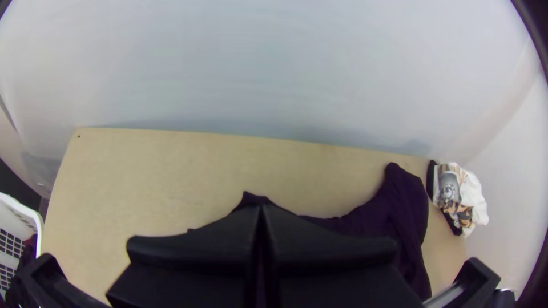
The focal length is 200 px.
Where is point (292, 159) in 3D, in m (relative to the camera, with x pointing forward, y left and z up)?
(0.390, -0.065, -0.004)

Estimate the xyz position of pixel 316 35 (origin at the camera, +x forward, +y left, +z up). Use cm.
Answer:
(25.5, -8.8, 19.0)

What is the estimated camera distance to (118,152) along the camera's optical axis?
1.008 ft

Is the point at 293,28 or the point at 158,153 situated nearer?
the point at 293,28

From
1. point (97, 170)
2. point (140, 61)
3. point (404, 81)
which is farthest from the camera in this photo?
point (404, 81)

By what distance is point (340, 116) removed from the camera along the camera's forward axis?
41.8cm

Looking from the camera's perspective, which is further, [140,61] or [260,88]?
[260,88]

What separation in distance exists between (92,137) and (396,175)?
2.312 ft

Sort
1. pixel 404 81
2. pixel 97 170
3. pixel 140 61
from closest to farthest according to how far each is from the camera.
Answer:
pixel 140 61
pixel 97 170
pixel 404 81

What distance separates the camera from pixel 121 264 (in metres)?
0.21

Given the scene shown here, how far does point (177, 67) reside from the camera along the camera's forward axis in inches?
10.63

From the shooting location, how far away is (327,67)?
1.012ft

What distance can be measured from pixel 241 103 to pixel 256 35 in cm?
13.8

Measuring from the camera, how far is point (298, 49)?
0.28m

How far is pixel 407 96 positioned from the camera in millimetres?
375

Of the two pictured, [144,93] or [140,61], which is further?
[144,93]

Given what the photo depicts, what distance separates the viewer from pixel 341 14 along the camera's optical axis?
0.22 m

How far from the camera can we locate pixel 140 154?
318mm

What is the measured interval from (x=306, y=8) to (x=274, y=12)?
0.155 feet

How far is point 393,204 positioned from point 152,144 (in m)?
0.52

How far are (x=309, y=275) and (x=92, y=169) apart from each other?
404 millimetres

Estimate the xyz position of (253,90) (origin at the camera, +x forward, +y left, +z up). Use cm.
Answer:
(33.7, 1.2, 11.9)

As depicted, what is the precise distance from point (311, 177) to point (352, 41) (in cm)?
26.5
